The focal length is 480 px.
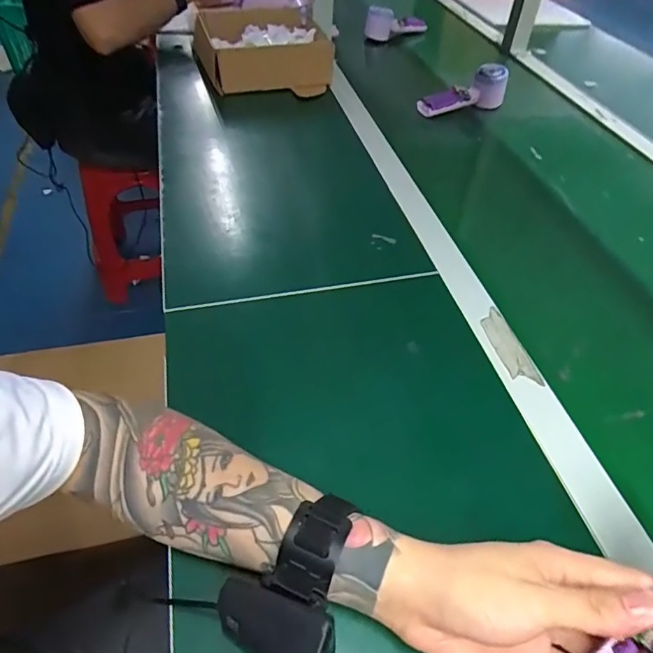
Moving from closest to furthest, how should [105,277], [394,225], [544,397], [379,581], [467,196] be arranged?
[379,581] < [544,397] < [394,225] < [467,196] < [105,277]

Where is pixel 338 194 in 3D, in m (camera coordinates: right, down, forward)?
(0.018, -0.189, 0.689)

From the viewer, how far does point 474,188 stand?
1.199m

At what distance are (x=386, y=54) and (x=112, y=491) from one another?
103.4cm

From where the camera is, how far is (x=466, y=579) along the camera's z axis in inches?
10.30

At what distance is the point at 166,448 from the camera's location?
1.025 feet

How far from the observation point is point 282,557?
0.958 feet

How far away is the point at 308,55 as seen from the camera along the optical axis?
0.810 m

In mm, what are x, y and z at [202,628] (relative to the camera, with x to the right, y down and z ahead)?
(-77, 188, 302)

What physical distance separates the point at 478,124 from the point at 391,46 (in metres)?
0.284

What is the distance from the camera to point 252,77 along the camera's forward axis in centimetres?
79.5

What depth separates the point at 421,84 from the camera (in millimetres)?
1034

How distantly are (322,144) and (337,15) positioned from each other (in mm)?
1038

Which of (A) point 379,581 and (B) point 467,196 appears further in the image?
(B) point 467,196

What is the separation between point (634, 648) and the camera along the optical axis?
0.252 m

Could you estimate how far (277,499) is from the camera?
305mm

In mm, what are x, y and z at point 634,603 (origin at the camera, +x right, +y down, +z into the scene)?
(161, 144, 250)

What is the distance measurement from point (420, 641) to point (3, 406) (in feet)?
0.883

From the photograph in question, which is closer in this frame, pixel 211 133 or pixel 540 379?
pixel 540 379

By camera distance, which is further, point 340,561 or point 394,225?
point 394,225

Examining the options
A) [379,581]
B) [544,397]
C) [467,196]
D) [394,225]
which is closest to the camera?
[379,581]

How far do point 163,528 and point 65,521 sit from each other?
1.950 ft

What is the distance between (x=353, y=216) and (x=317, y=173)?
3.11 inches
